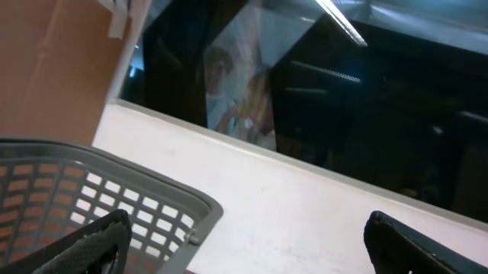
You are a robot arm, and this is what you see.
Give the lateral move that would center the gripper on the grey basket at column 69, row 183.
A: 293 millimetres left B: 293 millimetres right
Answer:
A
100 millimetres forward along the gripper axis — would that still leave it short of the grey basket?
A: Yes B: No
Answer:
A
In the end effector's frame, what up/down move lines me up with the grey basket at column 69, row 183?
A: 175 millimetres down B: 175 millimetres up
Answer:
A
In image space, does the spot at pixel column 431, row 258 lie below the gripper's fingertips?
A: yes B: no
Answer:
A
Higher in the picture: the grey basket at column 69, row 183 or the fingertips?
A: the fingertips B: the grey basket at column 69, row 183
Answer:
B
